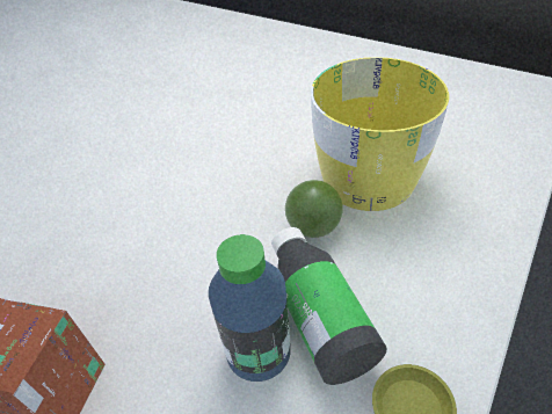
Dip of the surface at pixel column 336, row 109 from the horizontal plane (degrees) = 83 degrees
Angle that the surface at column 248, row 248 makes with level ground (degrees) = 0 degrees
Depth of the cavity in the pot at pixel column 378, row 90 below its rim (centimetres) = 10.8 centimeters
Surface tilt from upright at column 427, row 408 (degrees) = 90 degrees
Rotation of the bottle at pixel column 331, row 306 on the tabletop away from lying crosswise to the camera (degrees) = 69 degrees
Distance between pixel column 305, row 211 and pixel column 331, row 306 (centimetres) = 10.9 centimeters
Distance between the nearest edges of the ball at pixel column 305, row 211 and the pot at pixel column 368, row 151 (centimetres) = 1.1 centimeters
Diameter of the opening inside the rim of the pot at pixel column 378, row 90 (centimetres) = 12.4 centimeters
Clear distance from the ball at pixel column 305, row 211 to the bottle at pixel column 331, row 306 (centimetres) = 0.5 centimeters
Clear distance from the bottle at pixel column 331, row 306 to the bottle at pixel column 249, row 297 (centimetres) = 0.6 centimeters
